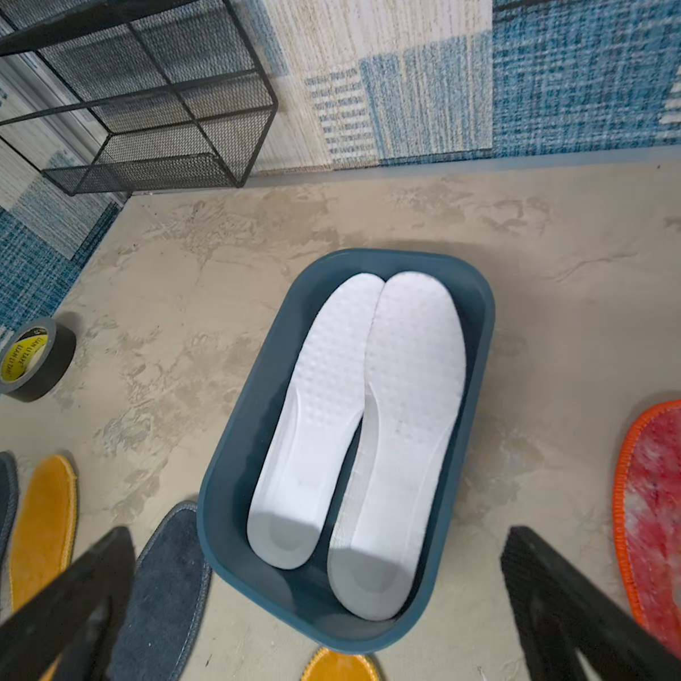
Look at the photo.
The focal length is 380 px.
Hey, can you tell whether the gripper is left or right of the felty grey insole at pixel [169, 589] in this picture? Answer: right
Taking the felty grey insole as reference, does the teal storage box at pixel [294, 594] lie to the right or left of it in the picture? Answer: right
